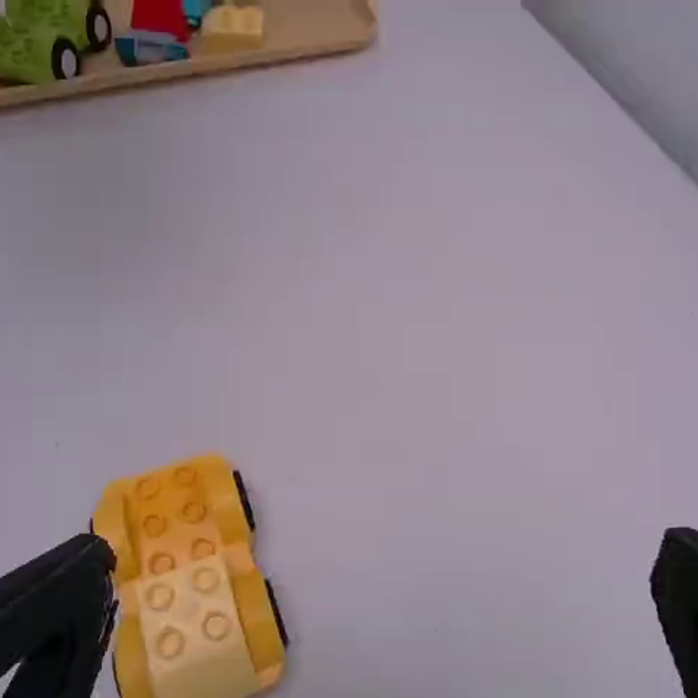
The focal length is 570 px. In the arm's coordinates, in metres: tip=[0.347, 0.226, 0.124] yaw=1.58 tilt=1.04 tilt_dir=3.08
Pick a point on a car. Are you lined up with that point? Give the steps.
Car: at (185, 559)
Spot straight below the gripper: (340, 659)
Gap right in the picture ~ -0.062 m
Gap up in the picture ~ 0.031 m
Picture right, in the arm's axes = (cos(yaw), sin(yaw)) = (cos(1.58), sin(1.58)) = (-0.009, 1.000)
Picture up, in the arm's axes = (-sin(yaw), cos(yaw)) = (-1.000, -0.009)
Move = gap right * picture right + gap up * picture up = -0.062 * (-0.009, 1.000) + 0.031 * (-1.000, -0.009) = (-0.030, -0.062) m
New position = tip + move = (0.347, 0.226) + (-0.030, -0.062) = (0.317, 0.164) m
Distance to move = sqrt((-0.030)**2 + (-0.062)**2) = 0.069 m
Lined up (within 0.02 m)? 0.069 >= 0.02, so no
